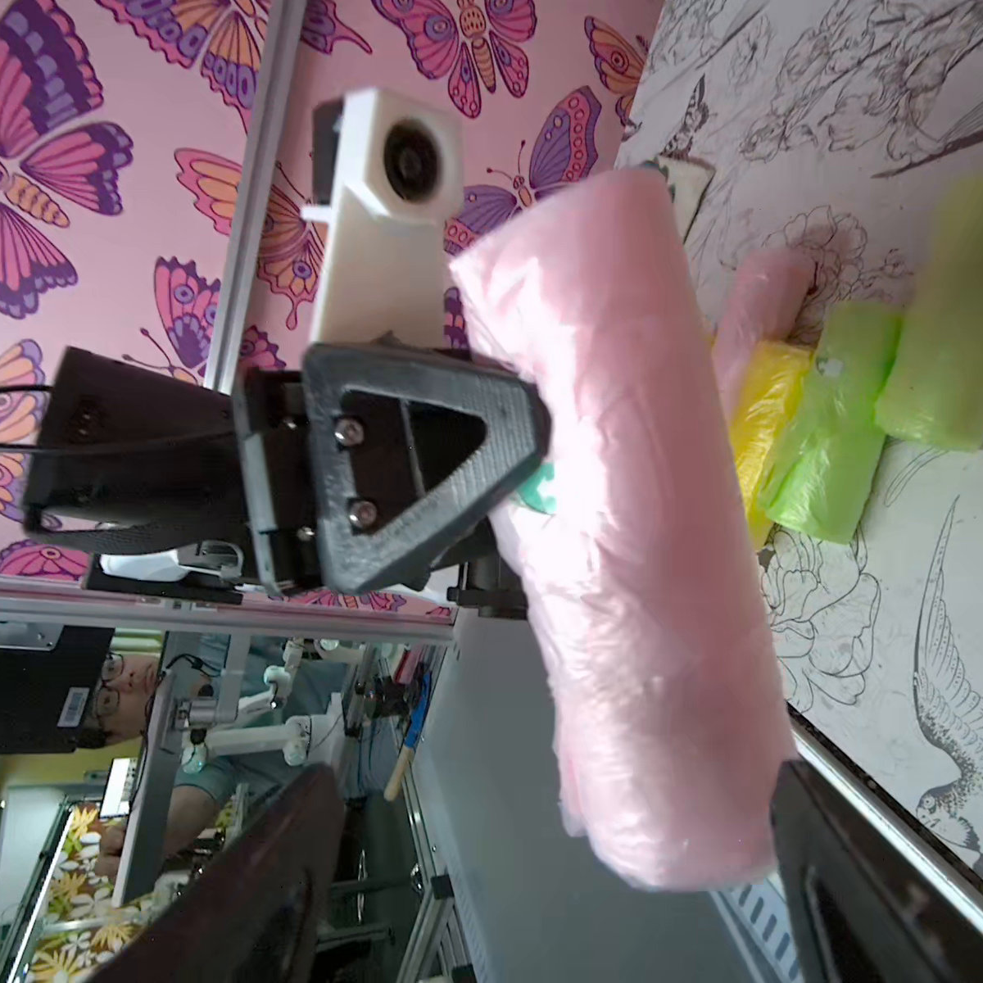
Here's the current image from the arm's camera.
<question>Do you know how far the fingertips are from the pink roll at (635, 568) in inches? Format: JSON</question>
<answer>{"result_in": 1.7}</answer>
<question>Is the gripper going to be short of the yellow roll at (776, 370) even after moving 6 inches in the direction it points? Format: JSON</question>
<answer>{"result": true}</answer>
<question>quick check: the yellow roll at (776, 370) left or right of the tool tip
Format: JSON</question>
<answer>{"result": "right"}</answer>
